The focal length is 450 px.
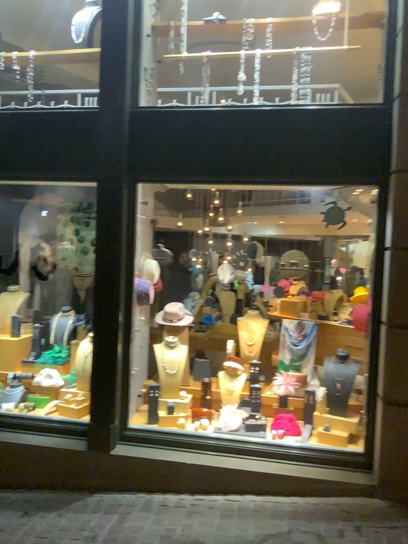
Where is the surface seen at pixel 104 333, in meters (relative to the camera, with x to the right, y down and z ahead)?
(-0.70, 0.48, 3.21)

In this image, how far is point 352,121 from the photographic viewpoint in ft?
9.66

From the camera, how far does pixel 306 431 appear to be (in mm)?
3311

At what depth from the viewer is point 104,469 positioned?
10.3 ft

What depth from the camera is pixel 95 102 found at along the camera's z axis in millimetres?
3289

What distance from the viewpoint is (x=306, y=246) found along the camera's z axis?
3107 millimetres

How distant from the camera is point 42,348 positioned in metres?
4.30

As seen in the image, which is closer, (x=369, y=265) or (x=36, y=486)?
(x=369, y=265)

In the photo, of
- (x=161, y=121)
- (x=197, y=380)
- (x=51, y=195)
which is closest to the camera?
(x=161, y=121)

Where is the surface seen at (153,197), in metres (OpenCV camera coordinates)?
(-0.50, -0.69, 4.53)

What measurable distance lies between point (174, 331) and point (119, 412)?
937 mm

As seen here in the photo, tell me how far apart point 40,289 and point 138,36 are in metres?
2.67

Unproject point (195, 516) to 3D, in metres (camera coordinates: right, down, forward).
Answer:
(-0.05, 1.51, 2.72)

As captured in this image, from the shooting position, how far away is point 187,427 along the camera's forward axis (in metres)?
3.37

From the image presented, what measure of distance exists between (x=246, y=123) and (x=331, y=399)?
7.29ft

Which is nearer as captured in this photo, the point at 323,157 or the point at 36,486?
the point at 323,157

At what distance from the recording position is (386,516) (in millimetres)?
2648

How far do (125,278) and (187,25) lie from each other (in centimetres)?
211

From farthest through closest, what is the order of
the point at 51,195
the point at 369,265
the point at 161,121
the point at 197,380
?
1. the point at 51,195
2. the point at 197,380
3. the point at 161,121
4. the point at 369,265

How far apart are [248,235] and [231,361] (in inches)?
47.9

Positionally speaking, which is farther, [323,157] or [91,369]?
[91,369]

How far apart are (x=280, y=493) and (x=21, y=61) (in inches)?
149

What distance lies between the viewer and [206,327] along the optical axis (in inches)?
154
